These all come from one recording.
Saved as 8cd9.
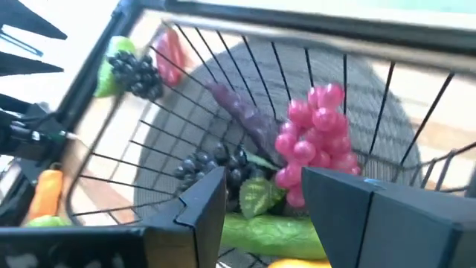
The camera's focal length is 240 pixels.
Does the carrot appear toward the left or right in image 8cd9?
Left.
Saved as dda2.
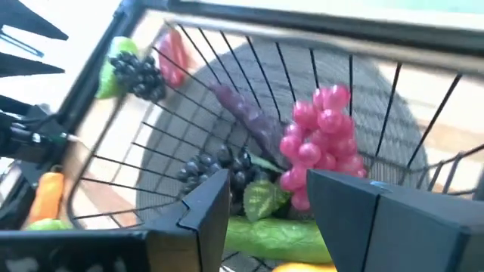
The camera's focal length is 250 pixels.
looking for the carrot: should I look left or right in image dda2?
Left.
